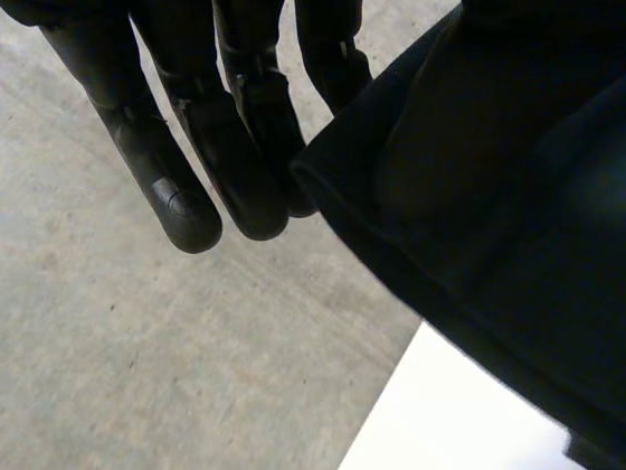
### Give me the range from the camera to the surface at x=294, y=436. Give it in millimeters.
500

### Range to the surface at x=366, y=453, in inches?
18.2

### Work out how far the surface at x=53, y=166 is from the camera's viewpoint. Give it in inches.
20.3

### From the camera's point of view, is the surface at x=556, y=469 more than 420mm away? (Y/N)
N.

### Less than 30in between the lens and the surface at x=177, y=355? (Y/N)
Y.

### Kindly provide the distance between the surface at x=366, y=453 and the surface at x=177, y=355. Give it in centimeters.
23.4

